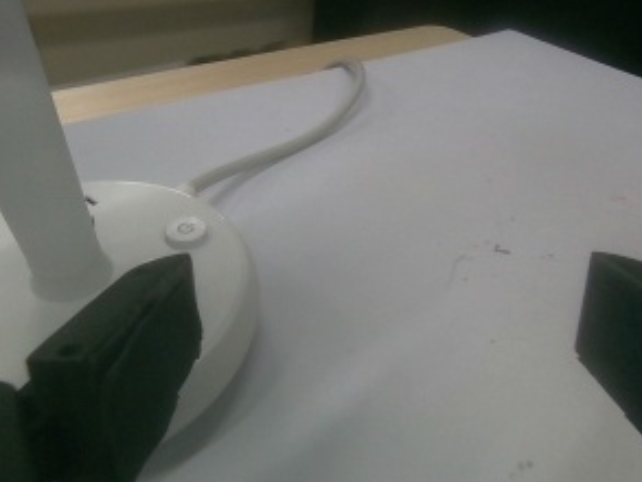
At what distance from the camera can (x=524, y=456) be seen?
0.151 metres

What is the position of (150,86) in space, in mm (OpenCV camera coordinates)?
(-134, -122, 382)

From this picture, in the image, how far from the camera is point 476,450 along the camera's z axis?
15.3 cm

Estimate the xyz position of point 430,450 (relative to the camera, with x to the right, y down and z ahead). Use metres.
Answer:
(0.036, 0.068, 0.152)

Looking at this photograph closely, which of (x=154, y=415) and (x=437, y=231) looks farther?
(x=437, y=231)

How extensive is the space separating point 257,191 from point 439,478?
16.4cm

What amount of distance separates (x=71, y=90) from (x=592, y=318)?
395 mm

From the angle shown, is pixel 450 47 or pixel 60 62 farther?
pixel 60 62

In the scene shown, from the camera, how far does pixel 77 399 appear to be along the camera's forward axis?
0.064 meters

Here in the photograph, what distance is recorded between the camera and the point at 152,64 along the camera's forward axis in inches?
56.01

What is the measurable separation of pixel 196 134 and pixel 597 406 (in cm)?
25.0

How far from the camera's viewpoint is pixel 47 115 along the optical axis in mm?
125

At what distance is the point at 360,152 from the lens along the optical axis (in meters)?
0.293

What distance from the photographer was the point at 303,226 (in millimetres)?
234

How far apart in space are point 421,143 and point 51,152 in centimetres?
22.7

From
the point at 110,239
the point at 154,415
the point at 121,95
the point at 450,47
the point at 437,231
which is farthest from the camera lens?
the point at 450,47

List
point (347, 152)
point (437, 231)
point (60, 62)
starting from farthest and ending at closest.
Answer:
point (60, 62), point (347, 152), point (437, 231)

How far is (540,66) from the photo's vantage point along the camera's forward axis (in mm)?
435

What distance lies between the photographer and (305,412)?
160 mm

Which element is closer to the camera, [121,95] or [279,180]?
[279,180]

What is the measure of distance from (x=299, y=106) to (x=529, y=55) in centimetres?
26.3

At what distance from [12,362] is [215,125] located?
0.199 meters

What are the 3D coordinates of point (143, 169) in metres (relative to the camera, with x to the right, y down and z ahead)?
(-0.096, -0.038, 0.262)
